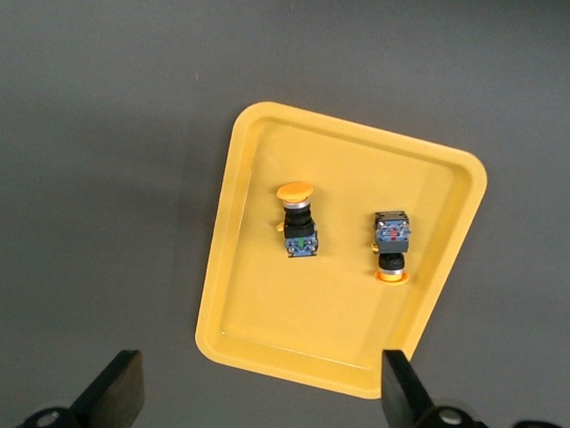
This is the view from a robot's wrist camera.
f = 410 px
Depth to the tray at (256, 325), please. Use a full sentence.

In this image, the depth of the tray at (256, 325) is roughly 0.527 m.

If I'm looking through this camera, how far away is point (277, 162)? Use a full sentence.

The estimated depth of point (277, 162) from the camera is 0.450 m.

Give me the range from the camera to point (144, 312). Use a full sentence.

The distance between the lens and point (144, 312) is 0.536 m.

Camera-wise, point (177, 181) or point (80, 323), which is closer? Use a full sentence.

Of point (177, 181) and point (80, 323), the shallower in depth is point (177, 181).

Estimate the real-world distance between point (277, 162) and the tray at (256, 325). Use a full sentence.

From point (277, 162) to the tray at (256, 325) it is 0.217 m.

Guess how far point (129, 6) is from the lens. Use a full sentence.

The camera is separated from point (129, 6) by 0.409 m.

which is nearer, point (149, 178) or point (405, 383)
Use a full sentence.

Of point (149, 178) and point (405, 383), the camera is closer to point (405, 383).

